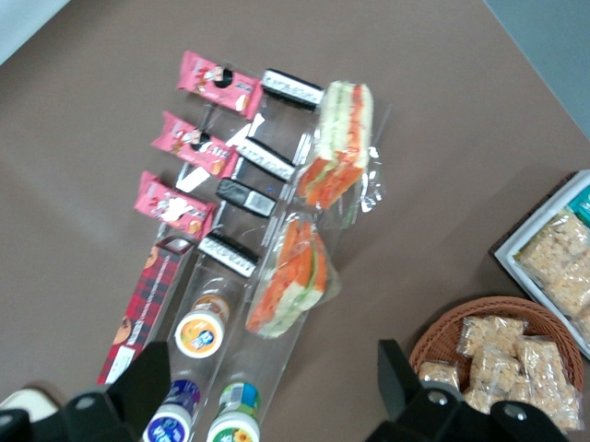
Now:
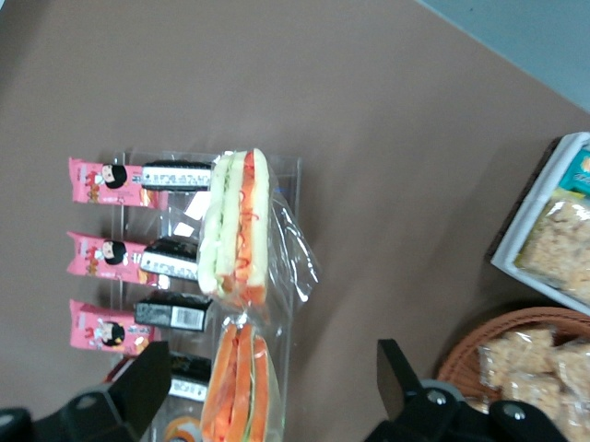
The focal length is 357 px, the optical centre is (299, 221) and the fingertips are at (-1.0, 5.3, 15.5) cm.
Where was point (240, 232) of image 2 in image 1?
[350, 131]
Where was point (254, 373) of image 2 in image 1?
[315, 251]
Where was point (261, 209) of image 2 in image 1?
[367, 122]
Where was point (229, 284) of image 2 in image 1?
[339, 161]
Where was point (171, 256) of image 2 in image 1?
[264, 149]
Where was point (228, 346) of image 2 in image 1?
[292, 230]
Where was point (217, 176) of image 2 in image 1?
[331, 92]
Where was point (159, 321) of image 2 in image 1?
[235, 199]
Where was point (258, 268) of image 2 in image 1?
[363, 156]
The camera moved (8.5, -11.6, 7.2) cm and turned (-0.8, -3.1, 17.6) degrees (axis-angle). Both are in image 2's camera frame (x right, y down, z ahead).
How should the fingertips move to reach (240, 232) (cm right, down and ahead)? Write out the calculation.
In image 1: (350, 131)
Lens distortion: small
Corrected for the turn = (350, 131) rotated by (0.8, 3.1, -17.6) degrees = (339, 111)
Parallax in y = 111 - 232 = -121 px
Pixels from centre = 111 - 221 = -110 px
Depth = (focal length × move down - pixels from centre × move ahead) / parallax = (357 × (-11.6) - (-110) × 7.2) / (-121) = (-4141.2 - (-792)) / (-121) = -3349.2 / (-121) = 27.7 cm
Right of the camera = (x - centre x) × depth / focal length = (240 - 299) × 27.7 / 357 = -4.6 cm
Down from the camera = (y - centre y) × depth / focal length = (232 - 221) × 27.7 / 357 = 0.9 cm
From the fingertips = (right, down, depth) - fingertips = (-4.6, 0.9, 27.7) - (-1.0, 5.3, 15.5) = (-3.6, -4.4, 12.2) cm
If I closed now, would that point be between the fingertips? no
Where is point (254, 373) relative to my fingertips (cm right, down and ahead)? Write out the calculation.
In image 1: (315, 251)
Lens distortion: small
Corrected for the turn = (315, 251) rotated by (0.8, 3.1, -17.6) degrees = (342, 237)
Parallax in y = 237 - 373 = -136 px
Pixels from centre = 237 - 221 = 16 px
Depth = (focal length × move down - pixels from centre × move ahead) / parallax = (357 × (-11.6) - 16 × 7.2) / (-136) = (-4141.2 - 115.2) / (-136) = -4256.4 / (-136) = 31.3 cm
Right of the camera ≈ -3.9 cm
Down from the camera ≈ 13.5 cm
From the fingertips = (right, down, depth) - fingertips = (-3.9, 13.5, 31.3) - (-1.0, 5.3, 15.5) = (-2.9, 8.2, 15.8) cm
If I closed now, would that point be between the fingertips? no
